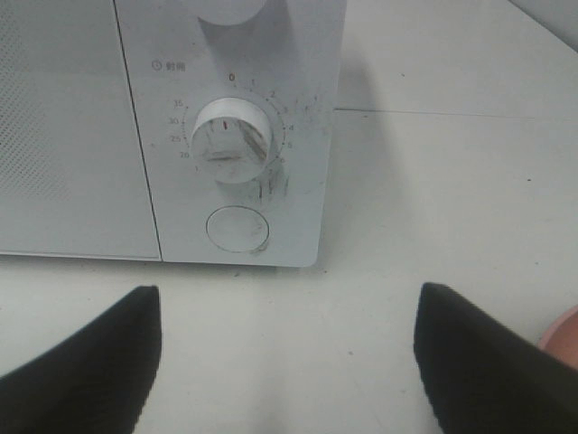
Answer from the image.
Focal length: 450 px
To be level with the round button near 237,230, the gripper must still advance 0.131 metres.
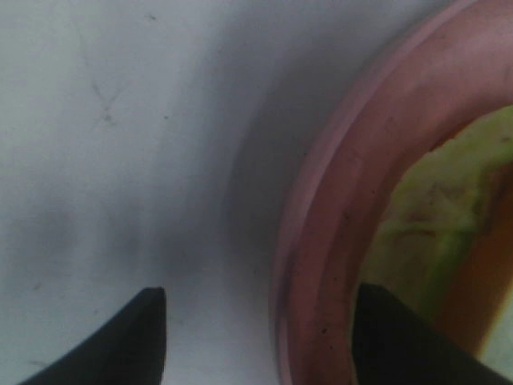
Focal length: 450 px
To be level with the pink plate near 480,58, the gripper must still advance 0.059 metres.
